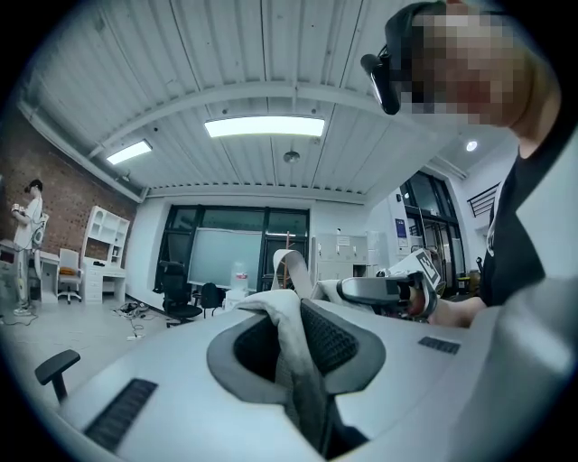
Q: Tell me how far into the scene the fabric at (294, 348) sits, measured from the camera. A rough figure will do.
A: 0.1 m
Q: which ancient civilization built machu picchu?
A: the inca
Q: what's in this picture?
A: a fisheye view of a bright workshop-like room with a person wearing a headset leaning in on the right, a pale surface with a dark-lined opening and draped fabric in front, and someone else standing far off on the left.
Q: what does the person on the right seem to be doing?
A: working with a handheld device, maybe handling fabric
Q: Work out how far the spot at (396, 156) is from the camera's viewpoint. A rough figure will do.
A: 1.7 m
